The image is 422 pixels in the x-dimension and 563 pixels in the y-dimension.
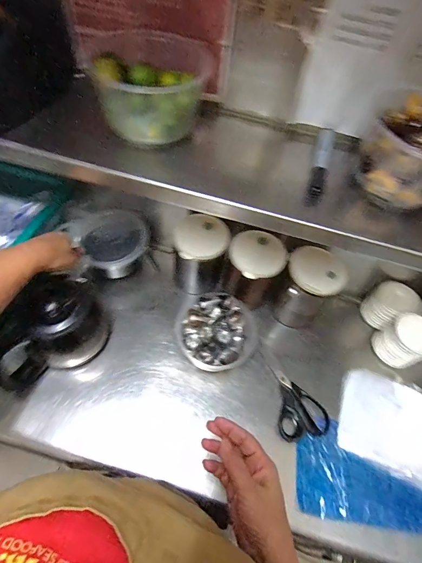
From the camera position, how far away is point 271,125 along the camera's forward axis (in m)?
0.433

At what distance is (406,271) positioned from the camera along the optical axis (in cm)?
61.0

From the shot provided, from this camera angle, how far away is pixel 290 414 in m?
0.537

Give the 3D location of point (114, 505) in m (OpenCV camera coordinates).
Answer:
(-0.069, 0.161, 0.224)

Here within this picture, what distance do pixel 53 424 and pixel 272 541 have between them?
0.369 metres

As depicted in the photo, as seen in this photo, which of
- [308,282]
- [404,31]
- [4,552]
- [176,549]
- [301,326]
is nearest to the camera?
[4,552]

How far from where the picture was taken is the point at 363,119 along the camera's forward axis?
395 mm

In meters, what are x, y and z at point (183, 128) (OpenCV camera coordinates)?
(-0.034, -0.187, 0.381)

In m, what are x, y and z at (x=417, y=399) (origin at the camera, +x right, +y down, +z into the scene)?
(0.369, 0.210, 0.555)

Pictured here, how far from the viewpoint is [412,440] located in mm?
523

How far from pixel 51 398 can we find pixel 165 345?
0.681 feet

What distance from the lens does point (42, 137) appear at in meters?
0.427

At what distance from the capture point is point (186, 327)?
54.9 cm

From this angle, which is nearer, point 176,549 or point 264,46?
point 176,549

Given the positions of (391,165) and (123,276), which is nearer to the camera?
(391,165)

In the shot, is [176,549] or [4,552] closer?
[4,552]

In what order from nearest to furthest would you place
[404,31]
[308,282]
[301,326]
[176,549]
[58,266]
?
[176,549] < [404,31] < [58,266] < [308,282] < [301,326]

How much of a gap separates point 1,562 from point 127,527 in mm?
74

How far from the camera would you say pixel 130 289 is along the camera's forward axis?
656mm

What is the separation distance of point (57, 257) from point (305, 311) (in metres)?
0.451

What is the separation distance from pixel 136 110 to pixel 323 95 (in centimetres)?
23.0

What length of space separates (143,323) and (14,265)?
289mm

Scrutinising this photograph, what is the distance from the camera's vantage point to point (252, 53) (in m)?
0.379
